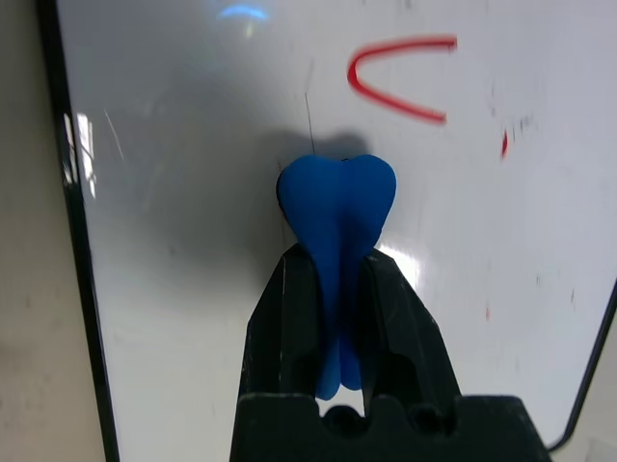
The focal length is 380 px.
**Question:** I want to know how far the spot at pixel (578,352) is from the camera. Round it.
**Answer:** 17 centimetres.

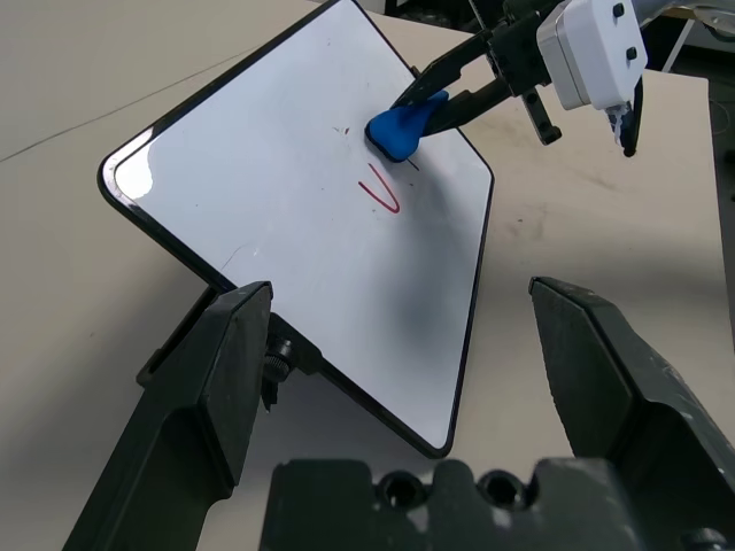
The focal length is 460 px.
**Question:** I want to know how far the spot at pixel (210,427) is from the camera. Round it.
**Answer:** 8 centimetres.

